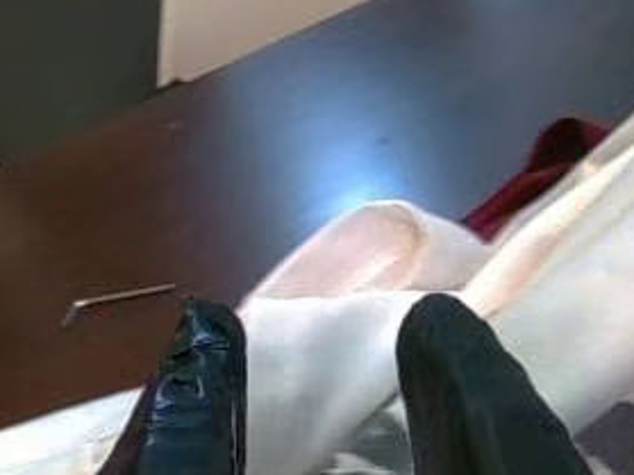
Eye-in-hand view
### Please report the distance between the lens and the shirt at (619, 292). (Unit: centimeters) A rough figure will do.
12 cm

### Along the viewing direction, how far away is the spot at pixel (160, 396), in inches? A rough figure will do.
3 in

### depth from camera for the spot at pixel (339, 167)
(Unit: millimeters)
493 mm

